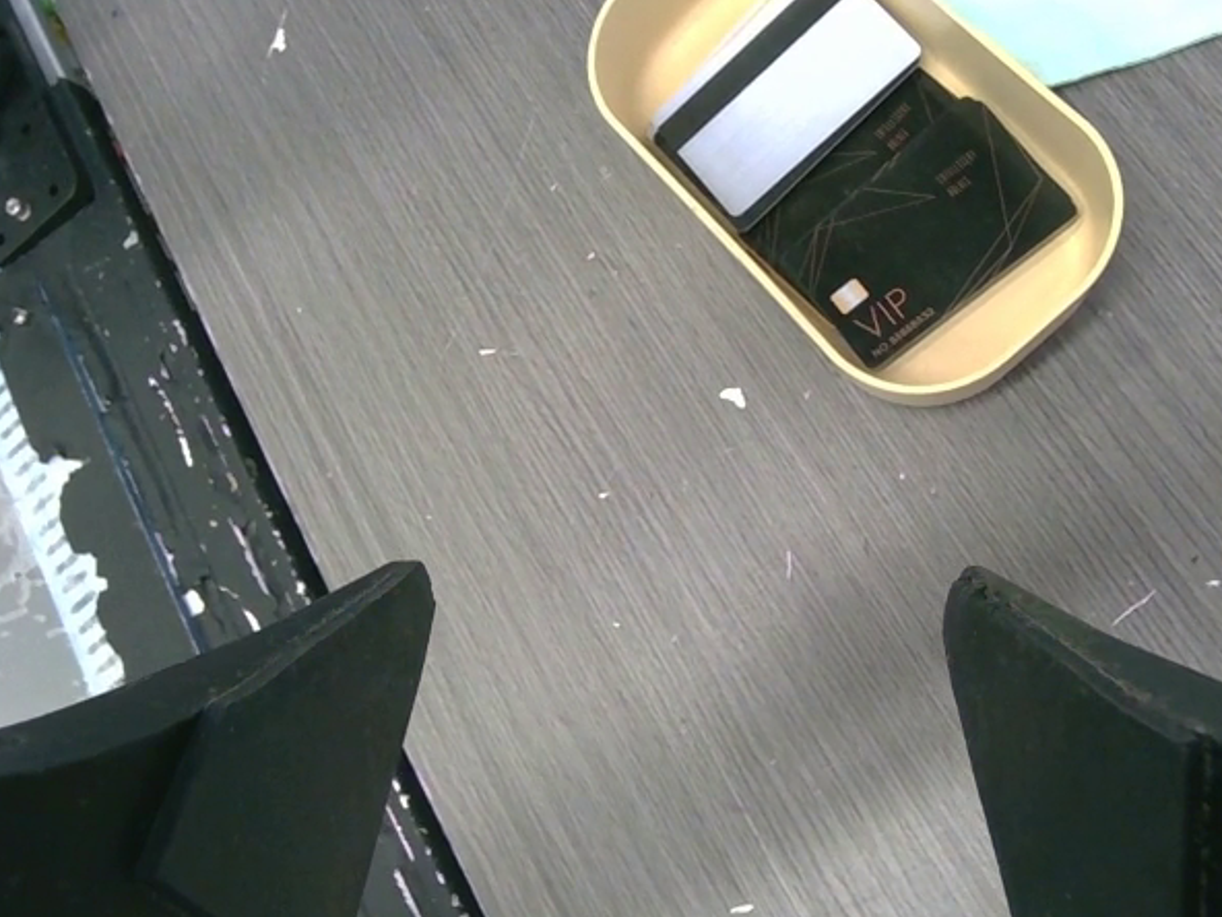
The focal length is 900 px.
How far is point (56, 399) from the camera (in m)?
0.427
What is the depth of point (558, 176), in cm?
36.0
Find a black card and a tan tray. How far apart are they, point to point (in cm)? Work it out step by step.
Black card: pixel (960, 207), depth ≈ 30.0 cm
Tan tray: pixel (667, 13), depth ≈ 33.1 cm
Difference across the image ≈ 12.9 cm
Depth difference = 33.1 - 30.0 = 3.1 cm
Distance = √(difference across the image² + depth difference²) = √(12.9² + 3.1²) = 13.3 cm
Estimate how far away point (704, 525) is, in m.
0.332
